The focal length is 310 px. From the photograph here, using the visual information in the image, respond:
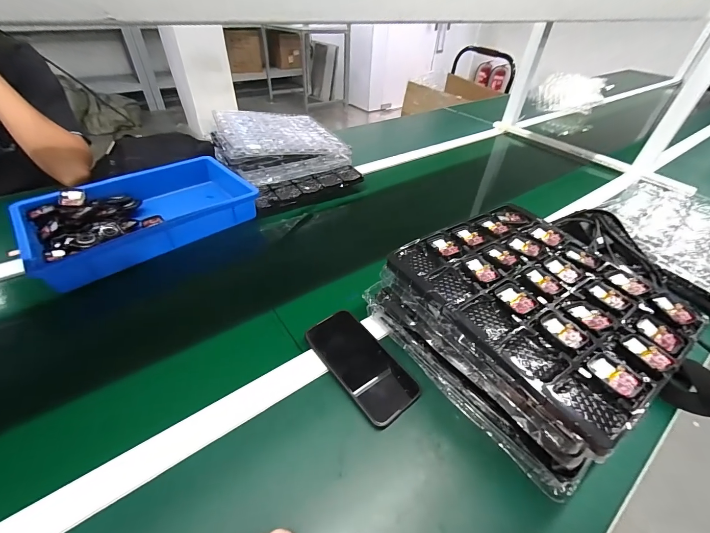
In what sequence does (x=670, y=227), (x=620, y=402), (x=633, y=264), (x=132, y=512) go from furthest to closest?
(x=670, y=227) → (x=633, y=264) → (x=132, y=512) → (x=620, y=402)

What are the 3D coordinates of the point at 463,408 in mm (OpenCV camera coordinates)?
(132, 173, 384)

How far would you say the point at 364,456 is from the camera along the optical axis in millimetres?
347

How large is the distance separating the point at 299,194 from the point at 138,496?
573mm

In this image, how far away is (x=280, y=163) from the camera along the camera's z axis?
2.550ft

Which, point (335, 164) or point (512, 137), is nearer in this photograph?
point (335, 164)

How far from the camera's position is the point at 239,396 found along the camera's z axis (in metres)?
0.379

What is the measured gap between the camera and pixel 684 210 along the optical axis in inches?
26.45

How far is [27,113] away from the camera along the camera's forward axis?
63.2 cm

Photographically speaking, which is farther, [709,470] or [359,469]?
[709,470]

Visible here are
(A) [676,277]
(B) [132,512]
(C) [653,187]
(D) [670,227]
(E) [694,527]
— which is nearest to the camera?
(B) [132,512]

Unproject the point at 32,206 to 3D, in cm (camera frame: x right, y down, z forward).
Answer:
(-57.2, -10.6, 55.7)

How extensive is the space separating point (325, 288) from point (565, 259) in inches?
14.41

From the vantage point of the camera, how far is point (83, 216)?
0.577 meters

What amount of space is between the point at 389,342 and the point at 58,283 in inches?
20.51

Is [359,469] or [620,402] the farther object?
[359,469]

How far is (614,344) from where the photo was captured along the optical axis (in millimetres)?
336

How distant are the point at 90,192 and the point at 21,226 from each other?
0.402 feet

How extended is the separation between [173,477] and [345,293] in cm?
34.0

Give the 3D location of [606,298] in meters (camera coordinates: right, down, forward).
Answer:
(0.304, 0.039, 0.380)

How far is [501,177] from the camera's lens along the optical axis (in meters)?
1.276

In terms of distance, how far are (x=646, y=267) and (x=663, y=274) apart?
13.4cm

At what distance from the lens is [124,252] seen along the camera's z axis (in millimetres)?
531
